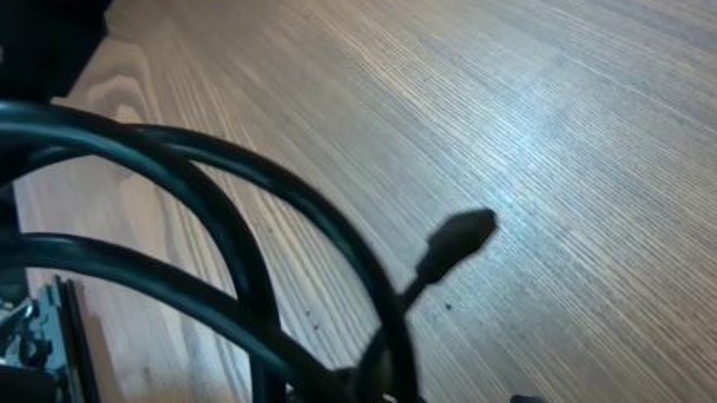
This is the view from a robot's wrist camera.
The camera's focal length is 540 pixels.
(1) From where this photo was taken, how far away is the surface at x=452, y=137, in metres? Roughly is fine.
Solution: 0.39 metres
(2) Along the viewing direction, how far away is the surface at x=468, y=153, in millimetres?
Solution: 378 millimetres
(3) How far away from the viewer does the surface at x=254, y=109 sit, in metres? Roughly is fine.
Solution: 0.54 metres
